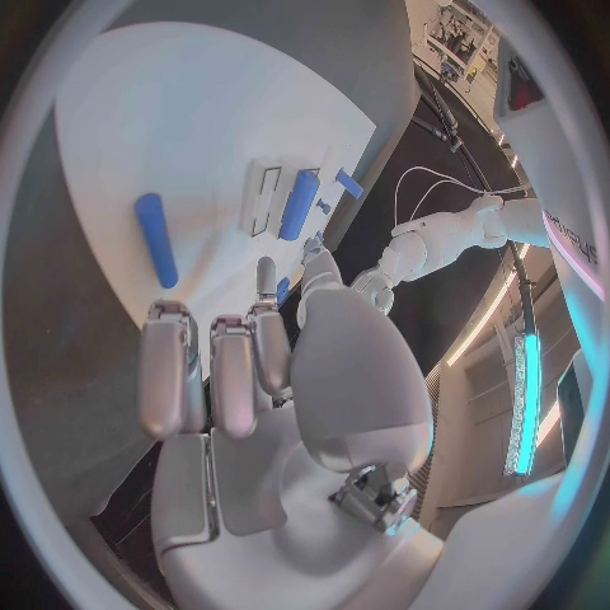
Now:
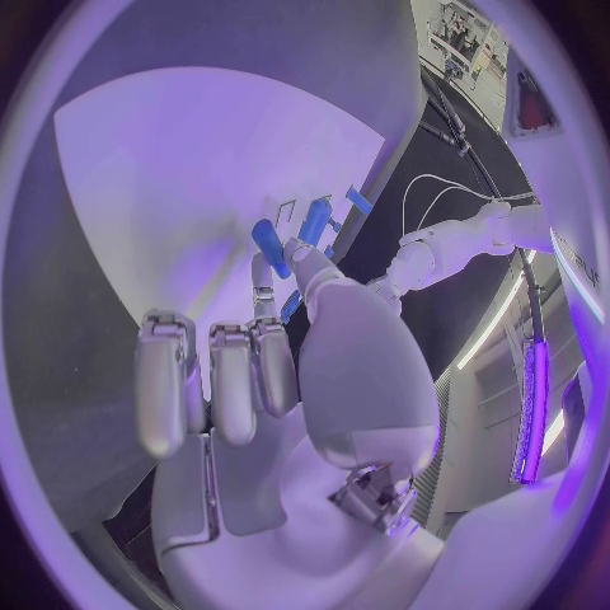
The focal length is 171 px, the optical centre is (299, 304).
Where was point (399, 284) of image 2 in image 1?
[391, 274]
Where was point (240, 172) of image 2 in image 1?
[225, 131]
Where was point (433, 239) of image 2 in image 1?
[426, 230]
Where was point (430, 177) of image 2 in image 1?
[422, 169]
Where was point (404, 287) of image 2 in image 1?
[396, 278]
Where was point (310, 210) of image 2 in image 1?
[297, 180]
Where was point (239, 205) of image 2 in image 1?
[223, 166]
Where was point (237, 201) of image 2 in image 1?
[220, 161]
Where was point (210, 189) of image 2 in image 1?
[193, 144]
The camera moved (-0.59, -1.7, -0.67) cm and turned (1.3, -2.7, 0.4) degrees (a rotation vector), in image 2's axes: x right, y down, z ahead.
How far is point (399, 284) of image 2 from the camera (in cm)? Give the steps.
In image 1: (391, 274)
Lens distortion: too large to triangulate
Depth ~ 35.8 cm
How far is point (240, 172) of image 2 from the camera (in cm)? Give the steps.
In image 1: (225, 131)
Lens distortion: too large to triangulate
Depth ~ 8.5 cm
